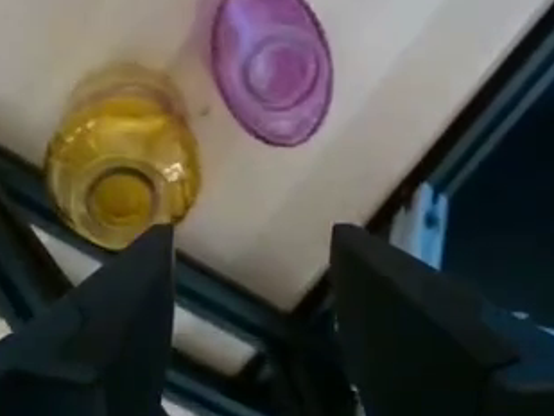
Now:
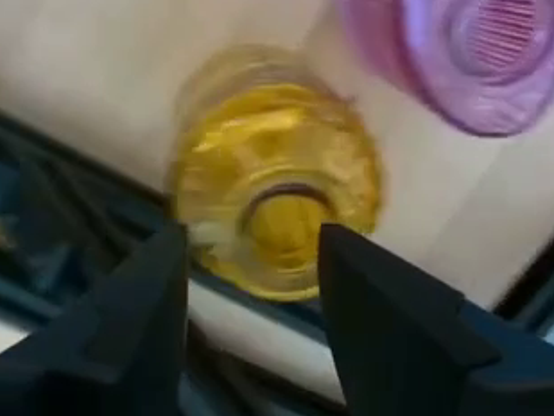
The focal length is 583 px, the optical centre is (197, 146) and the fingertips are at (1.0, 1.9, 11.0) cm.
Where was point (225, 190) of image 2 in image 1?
[79, 168]
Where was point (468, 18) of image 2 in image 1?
[262, 63]
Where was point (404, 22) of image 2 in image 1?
[220, 62]
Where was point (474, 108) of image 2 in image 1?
[263, 124]
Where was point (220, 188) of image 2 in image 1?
[77, 167]
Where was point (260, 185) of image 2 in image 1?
[103, 166]
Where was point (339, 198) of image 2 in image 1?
[159, 181]
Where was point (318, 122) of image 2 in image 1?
[150, 126]
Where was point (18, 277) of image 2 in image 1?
out of view
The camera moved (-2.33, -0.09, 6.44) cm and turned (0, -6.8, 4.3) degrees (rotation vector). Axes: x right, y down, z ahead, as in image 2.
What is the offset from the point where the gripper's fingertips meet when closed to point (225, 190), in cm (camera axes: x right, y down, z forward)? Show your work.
In image 1: (79, 168)
Lens distortion: small
Corrected for the turn = (79, 168) rotated by (0, 6.8, -4.3) degrees = (152, 174)
Shift in x = 152 - 225 = -73 px
Pixels from centre = 152 - 197 = -45 px
Depth = (focal length · move right - pixels from centre · move ahead) / shift = (583 · (-2.33) - (-45) · 6.44) / (-73) = (-1358.39 - (-289.8)) / (-73) = -1068.59 / (-73) = 14.6 cm
Right of the camera = (x - centre x) · depth / focal length = (225 - 197) · 14.6 / 583 = 0.7 cm
Down from the camera = (y - centre y) · depth / focal length = (190 - 146) · 14.6 / 583 = 1.1 cm
Offset = (right, down, depth) - fingertips = (0.7, 1.1, 14.6) - (1.0, 1.9, 11.0) = (-0.3, -0.8, 3.6) cm
Would closing now pinch that exact spot? no
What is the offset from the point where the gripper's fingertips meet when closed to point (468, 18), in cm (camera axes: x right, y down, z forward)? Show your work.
In image 1: (262, 63)
Lens distortion: small
Corrected for the turn = (262, 63) rotated by (0, 6.8, -4.3) degrees = (327, 54)
Shift in x = 327 - 468 = -141 px
Pixels from centre = 327 - 197 = 130 px
Depth = (focal length · move right - pixels from centre · move ahead) / shift = (583 · (-2.33) - 130 · 6.44) / (-141) = (-1358.39 - 837.2) / (-141) = -2195.59 / (-141) = 15.6 cm
Right of the camera = (x - centre x) · depth / focal length = (468 - 197) · 15.6 / 583 = 7.3 cm
Down from the camera = (y - centre y) · depth / focal length = (18 - 146) · 15.6 / 583 = -3.4 cm
Offset = (right, down, depth) - fingertips = (7.3, -3.4, 15.6) - (1.0, 1.9, 11.0) = (6.3, -5.3, 4.6) cm
Would closing now pinch that exact spot? no
